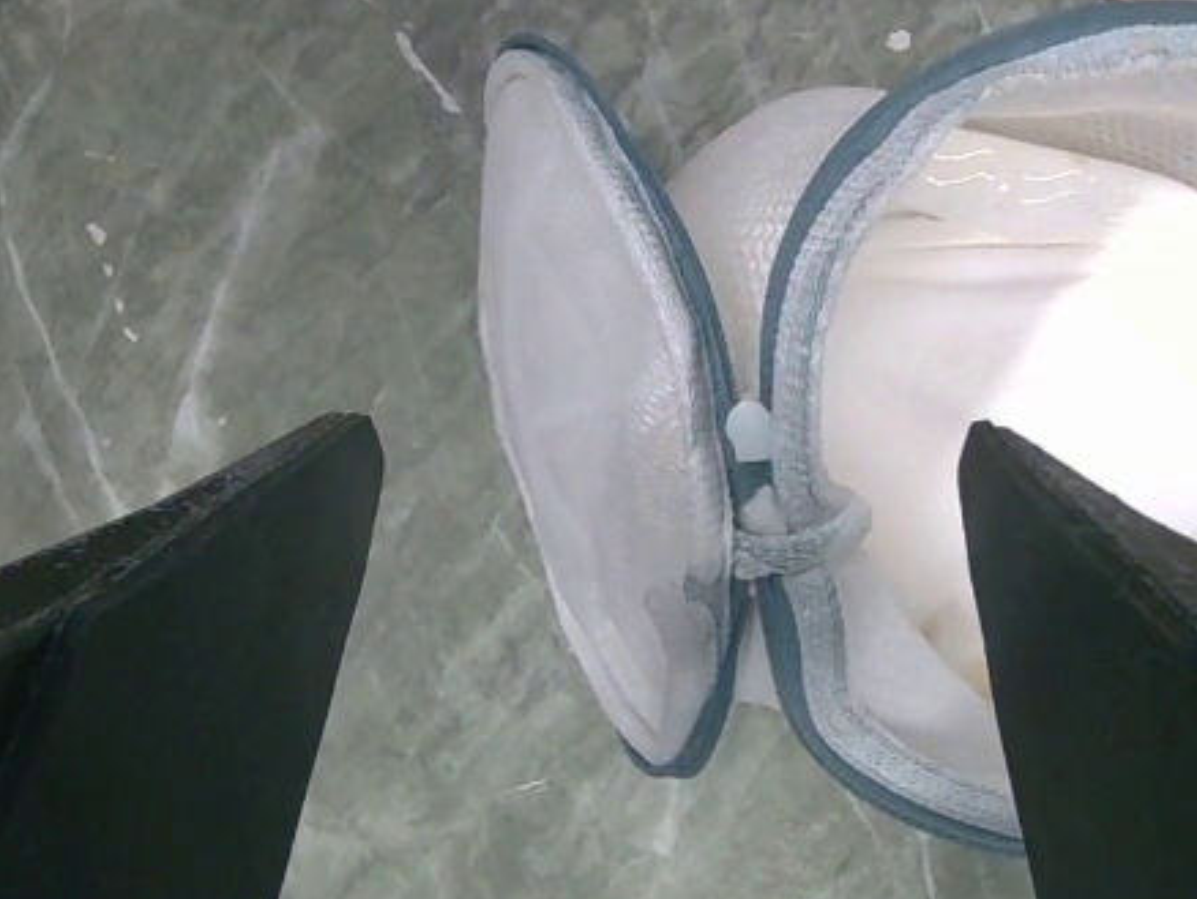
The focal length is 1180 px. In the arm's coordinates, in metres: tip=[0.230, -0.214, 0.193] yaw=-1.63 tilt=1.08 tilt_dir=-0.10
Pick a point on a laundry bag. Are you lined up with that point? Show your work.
Laundry bag: at (681, 296)
Spot straight below the gripper: (656, 462)
Offset right in the picture ~ 0.003 m
Offset up in the picture ~ 0.026 m
Picture right, in the arm's axes = (cos(yaw), sin(yaw)) = (cos(-1.63), sin(-1.63)) = (-0.059, -0.998)
Picture up, in the arm's axes = (-sin(yaw), cos(yaw)) = (0.998, -0.059)
Move = offset right * picture right + offset up * picture up = 0.003 * (-0.059, -0.998) + 0.026 * (0.998, -0.059) = (0.026, -0.005) m
New position = tip + move = (0.230, -0.214) + (0.026, -0.005) = (0.256, -0.219) m
Length of the move = sqrt(0.026**2 + (-0.005)**2) = 0.026 m
Lined up (within 0.02 m)? 0.026 >= 0.02, so no
